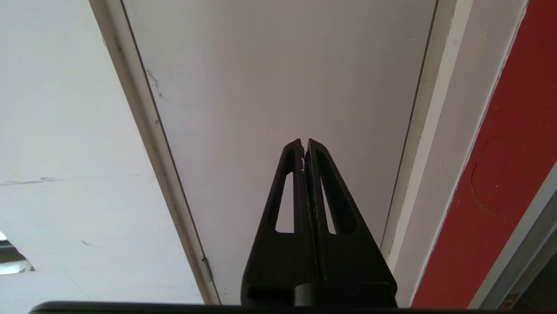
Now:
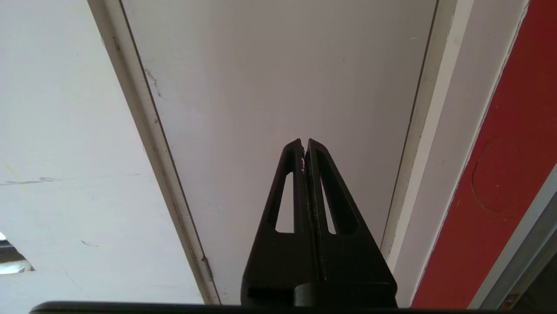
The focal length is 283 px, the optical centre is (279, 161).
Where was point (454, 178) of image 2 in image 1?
[453, 179]
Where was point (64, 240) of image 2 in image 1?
[64, 241]
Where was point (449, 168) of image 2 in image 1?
[448, 169]
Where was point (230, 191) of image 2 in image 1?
[231, 191]
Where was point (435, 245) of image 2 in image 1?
[435, 246]
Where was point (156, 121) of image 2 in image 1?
[156, 121]
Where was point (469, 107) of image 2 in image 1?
[468, 108]
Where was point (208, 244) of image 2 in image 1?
[208, 244]
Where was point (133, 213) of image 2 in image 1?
[133, 213]
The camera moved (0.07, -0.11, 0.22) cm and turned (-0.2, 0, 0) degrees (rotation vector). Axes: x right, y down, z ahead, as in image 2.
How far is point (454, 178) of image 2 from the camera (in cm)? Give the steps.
Match in image 1: (453, 179)
Lens distortion: small
Without the rotation = (453, 179) rotated by (0.2, 0, 0) degrees = (453, 178)
Disparity in x = 453 - 454 = -1 px, too small to triangulate
Depth by eye ≈ 62.9 cm
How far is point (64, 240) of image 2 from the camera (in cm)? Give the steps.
Match in image 1: (64, 241)
Lens distortion: small
Without the rotation = (64, 241) rotated by (0.2, 0, 0) degrees = (64, 240)
Disparity in x = 64 - 64 = 0 px, too small to triangulate
Depth by eye ≈ 68.9 cm
